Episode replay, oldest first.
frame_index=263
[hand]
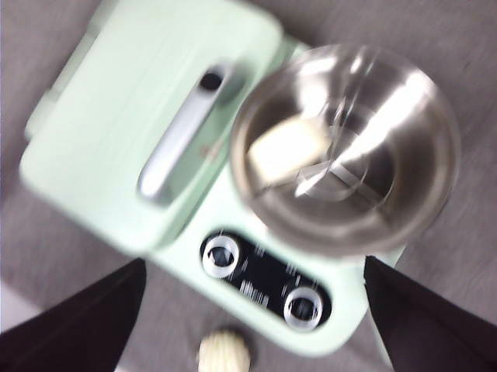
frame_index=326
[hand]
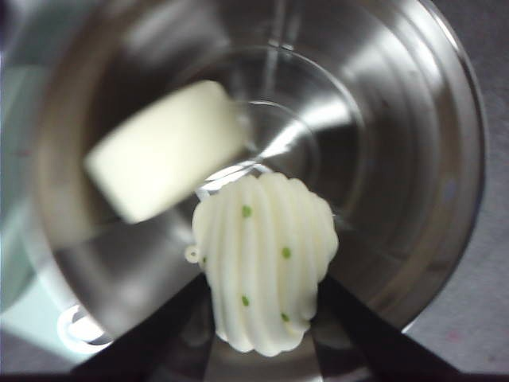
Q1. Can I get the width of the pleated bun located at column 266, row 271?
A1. About 4.1 cm across.

